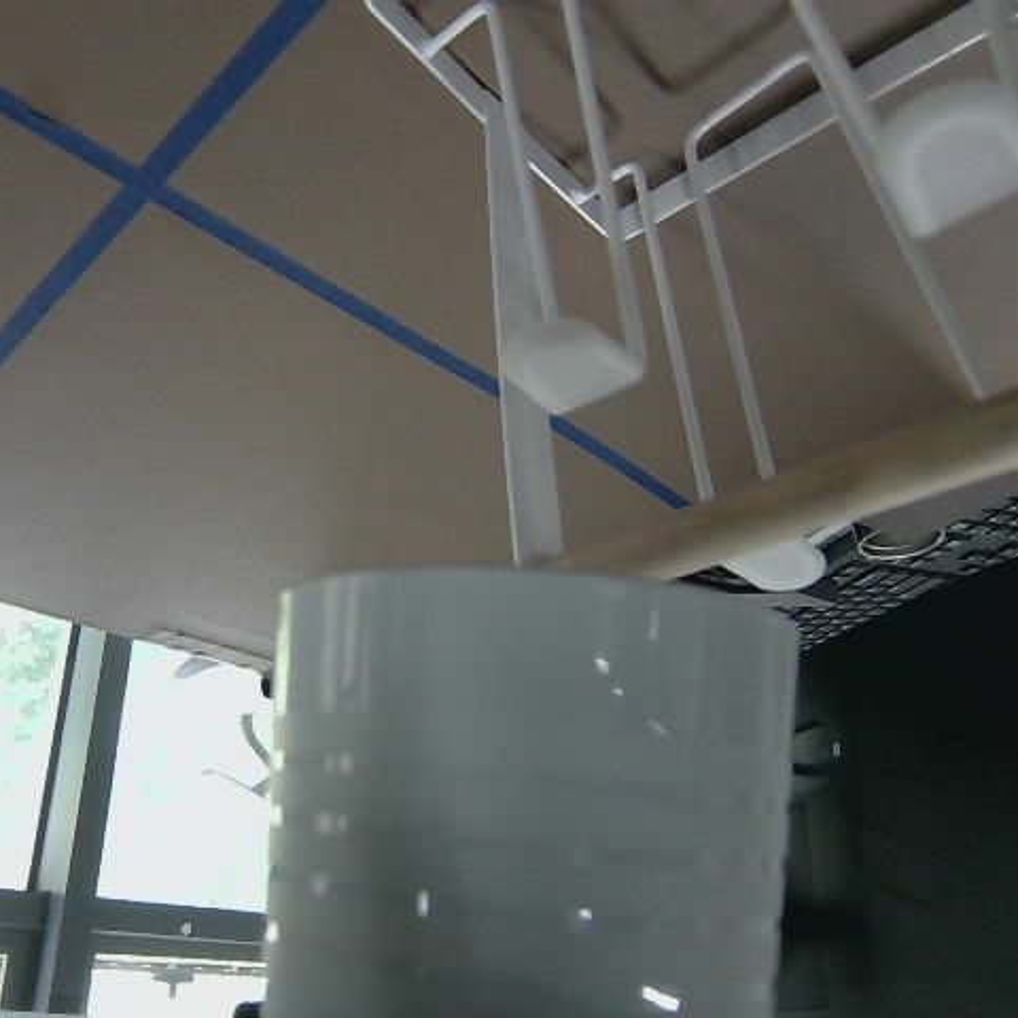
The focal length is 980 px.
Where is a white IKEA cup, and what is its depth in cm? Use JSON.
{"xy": [529, 764], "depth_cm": 9.8}
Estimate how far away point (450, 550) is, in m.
0.597
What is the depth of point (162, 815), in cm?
215.8
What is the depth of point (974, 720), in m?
0.529
